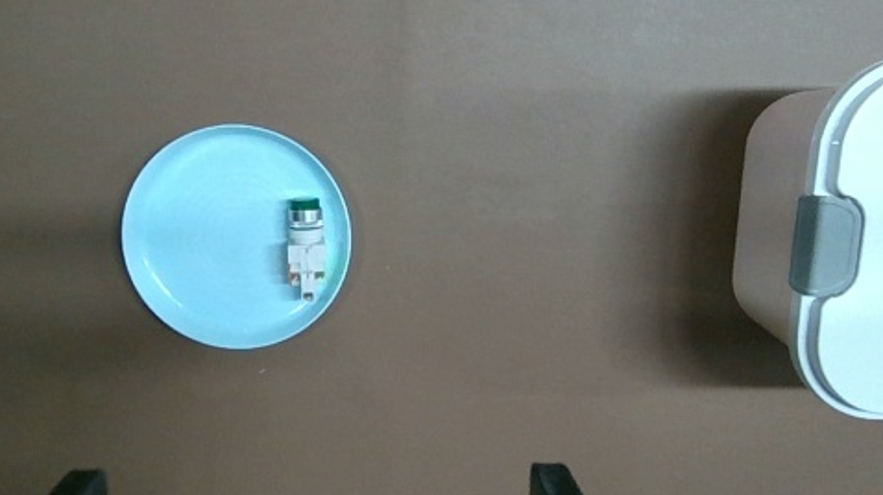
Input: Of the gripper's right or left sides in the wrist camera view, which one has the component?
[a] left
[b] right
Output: a
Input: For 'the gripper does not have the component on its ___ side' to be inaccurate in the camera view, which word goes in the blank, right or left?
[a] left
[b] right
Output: a
